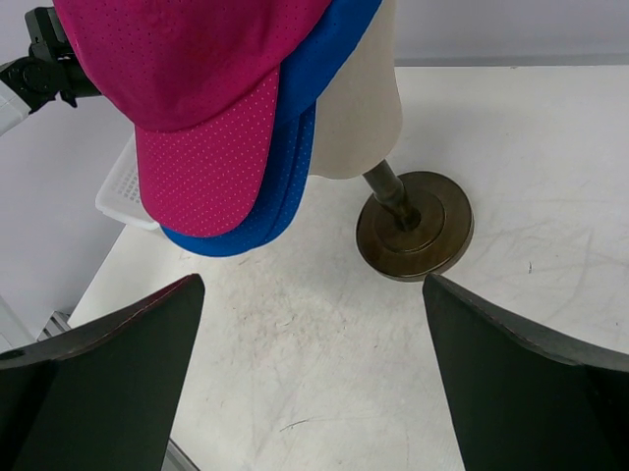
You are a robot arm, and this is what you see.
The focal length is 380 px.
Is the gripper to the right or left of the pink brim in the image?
right
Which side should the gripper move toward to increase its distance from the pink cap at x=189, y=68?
right
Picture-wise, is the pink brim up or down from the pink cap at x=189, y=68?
down
